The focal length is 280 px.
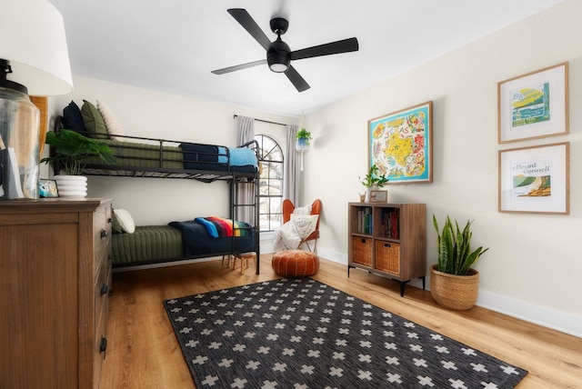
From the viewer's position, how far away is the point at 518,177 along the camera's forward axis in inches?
96.1

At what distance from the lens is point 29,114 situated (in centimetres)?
95

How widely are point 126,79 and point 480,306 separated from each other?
192 inches

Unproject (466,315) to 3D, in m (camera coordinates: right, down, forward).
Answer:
(1.57, 1.08, 2.46)

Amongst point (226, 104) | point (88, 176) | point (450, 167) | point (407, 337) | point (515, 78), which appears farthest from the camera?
point (226, 104)

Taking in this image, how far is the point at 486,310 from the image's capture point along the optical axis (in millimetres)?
2592

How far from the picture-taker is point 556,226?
2250 millimetres

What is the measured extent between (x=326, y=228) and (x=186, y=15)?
3.43 metres

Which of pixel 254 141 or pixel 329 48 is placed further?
pixel 254 141

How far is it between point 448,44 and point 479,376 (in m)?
2.91

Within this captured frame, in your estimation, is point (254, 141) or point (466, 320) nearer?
point (466, 320)

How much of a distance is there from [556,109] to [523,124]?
229 mm

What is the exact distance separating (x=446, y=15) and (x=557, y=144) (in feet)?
4.58

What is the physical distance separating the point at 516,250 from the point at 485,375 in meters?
1.36

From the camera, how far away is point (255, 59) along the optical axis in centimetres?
313

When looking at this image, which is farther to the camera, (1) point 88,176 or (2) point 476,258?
(1) point 88,176

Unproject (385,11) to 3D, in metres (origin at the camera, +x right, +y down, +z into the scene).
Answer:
(0.79, -1.53, 2.30)

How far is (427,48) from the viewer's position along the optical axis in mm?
2902

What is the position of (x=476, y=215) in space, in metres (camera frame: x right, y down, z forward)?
(1.85, 0.21, 2.75)

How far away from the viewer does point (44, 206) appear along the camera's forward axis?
0.88 metres

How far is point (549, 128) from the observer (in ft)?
7.46

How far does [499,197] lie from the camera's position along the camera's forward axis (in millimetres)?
2562

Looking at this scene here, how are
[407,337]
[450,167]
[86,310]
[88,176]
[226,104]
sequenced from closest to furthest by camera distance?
[86,310]
[407,337]
[450,167]
[88,176]
[226,104]
